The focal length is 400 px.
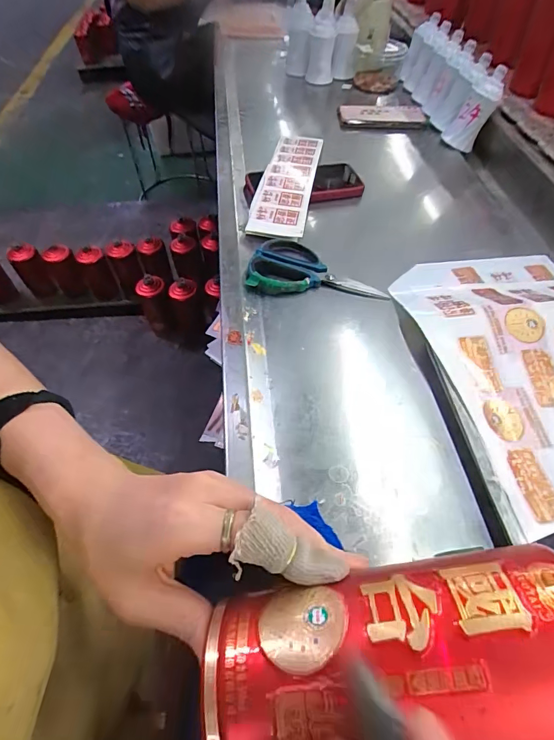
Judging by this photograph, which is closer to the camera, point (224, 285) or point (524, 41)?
point (224, 285)

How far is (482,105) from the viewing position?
653 mm

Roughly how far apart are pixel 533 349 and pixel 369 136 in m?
0.585

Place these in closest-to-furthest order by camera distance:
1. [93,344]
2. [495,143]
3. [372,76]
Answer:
[495,143], [372,76], [93,344]

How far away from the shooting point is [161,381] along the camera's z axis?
1110mm

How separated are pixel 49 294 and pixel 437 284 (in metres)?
1.284

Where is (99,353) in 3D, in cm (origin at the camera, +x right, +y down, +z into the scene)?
(-53.8, -5.1, 122.3)

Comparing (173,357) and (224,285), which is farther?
(173,357)

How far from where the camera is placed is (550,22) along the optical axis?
2.286 ft

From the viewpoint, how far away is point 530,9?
760 mm

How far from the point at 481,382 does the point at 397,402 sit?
0.080 m

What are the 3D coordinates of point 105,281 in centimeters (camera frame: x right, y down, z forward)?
(-55.6, -28.7, 130.4)

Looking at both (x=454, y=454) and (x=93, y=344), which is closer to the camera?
(x=454, y=454)

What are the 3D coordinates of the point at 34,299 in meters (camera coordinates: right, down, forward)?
(-0.806, -0.235, 1.337)

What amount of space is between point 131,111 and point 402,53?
42.07 inches

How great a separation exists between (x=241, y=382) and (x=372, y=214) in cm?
80.5

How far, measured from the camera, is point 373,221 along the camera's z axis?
1.044 meters

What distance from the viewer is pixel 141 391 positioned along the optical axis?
111.7cm

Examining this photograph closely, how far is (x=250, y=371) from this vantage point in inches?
15.50

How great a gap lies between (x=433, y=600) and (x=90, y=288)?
4.543 ft

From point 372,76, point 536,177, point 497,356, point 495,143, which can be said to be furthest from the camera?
point 372,76

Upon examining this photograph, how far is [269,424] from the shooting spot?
1.191 feet

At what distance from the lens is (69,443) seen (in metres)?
0.269
